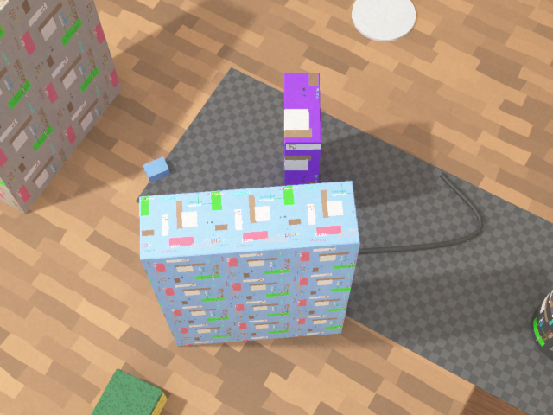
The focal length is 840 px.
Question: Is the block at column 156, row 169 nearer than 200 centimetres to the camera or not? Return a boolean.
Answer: True

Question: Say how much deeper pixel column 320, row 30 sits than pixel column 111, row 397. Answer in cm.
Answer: 24.4

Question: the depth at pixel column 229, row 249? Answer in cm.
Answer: 70.2

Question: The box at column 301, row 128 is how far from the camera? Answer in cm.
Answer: 84.8

